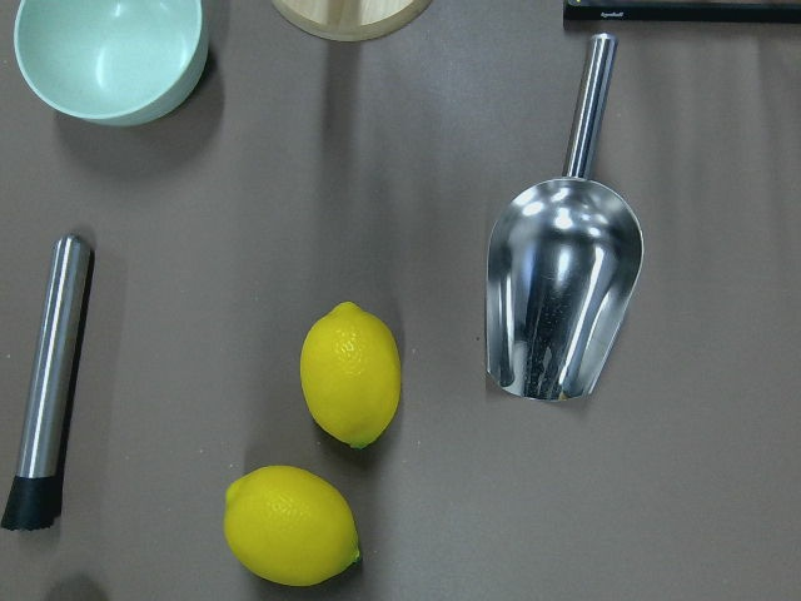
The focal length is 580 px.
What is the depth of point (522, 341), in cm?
38.5
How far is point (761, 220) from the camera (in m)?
0.401
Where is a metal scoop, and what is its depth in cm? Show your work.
Location: (566, 243)
Opposite edges: (516, 198), (641, 242)
Size in the image = sqrt((641 - 516)^2 + (242 - 198)^2) = 133 px
Real size ≈ 8.3 cm
Distance = focal length * real size / size in the image = 580 * 8.3 / 133 = 36.2 cm
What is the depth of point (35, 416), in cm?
40.3
